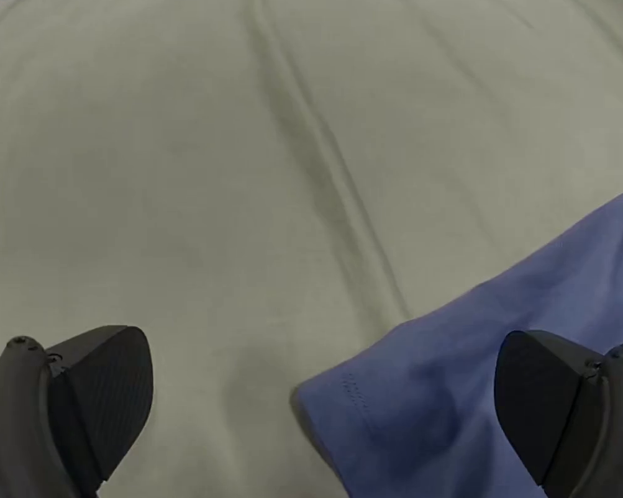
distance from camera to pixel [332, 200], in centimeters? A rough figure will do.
roughly 17cm

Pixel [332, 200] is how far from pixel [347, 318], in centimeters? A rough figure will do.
roughly 6cm

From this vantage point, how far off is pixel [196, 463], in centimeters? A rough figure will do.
roughly 12cm

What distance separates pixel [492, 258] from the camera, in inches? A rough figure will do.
roughly 6in

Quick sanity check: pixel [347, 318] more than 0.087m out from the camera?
yes

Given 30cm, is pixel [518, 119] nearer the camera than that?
yes

